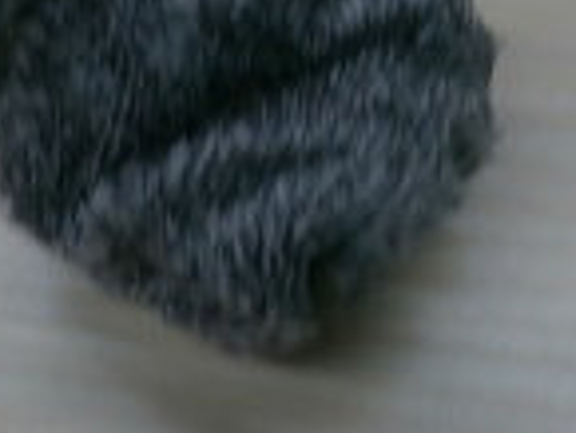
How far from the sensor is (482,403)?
175 mm

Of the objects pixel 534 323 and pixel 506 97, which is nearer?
pixel 534 323

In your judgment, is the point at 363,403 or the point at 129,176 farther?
the point at 363,403

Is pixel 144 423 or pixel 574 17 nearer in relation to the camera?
pixel 144 423

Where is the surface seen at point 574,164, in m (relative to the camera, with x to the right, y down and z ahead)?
(0.060, -0.011, 0.204)

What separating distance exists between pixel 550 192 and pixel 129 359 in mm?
97

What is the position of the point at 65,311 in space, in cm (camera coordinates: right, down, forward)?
(-5.0, 2.1, 18.7)

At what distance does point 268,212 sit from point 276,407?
0.05 m

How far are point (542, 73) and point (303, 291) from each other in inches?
3.78

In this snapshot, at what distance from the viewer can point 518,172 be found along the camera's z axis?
0.667 ft

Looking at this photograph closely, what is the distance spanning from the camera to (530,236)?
7.65 inches

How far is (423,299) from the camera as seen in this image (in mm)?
187

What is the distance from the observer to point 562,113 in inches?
8.31

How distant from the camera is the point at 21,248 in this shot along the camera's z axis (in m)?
0.20

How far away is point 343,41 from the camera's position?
0.16 meters

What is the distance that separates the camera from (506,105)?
0.21 meters

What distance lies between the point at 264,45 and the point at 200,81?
1.3cm

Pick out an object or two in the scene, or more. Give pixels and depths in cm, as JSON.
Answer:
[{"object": "ball", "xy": [212, 105], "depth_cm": 15.5}]
